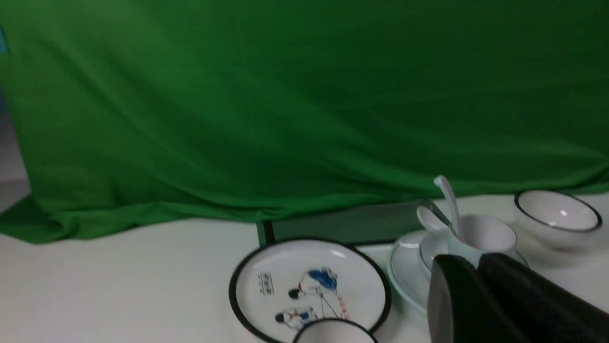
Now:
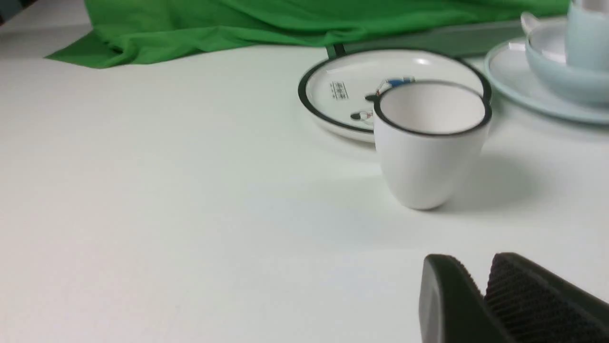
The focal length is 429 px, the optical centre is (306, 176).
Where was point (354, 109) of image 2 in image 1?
[278, 309]
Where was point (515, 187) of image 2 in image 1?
out of view
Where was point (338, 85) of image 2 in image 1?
[265, 276]
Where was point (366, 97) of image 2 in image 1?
[289, 292]
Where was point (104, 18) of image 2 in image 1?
[48, 193]
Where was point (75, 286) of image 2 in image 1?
out of view
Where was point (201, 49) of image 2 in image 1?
[141, 224]
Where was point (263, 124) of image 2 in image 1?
[195, 324]
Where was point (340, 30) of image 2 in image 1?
[269, 209]
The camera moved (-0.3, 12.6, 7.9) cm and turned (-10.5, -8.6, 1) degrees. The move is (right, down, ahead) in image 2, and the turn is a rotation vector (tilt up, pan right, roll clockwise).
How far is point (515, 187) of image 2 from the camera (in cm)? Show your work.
Match in image 1: out of view, so can't triangulate
Depth by eye ≈ 33.9 cm
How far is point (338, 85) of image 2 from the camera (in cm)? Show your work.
Match in image 1: (265, 276)
Lens distortion: small
Corrected for the turn = (265, 276) rotated by (10.5, 8.6, -1) degrees = (331, 195)
Disparity in y = 195 - 85 = 110 px
Pixels from centre = 195 - 176 = 19 px
Depth = (focal length × move down - pixels from centre × move ahead) / disparity = (429 × 12.6 - 19 × 7.9) / 110 = (5405.4 - 150.1) / 110 = 5255.3 / 110 = 47.8 cm
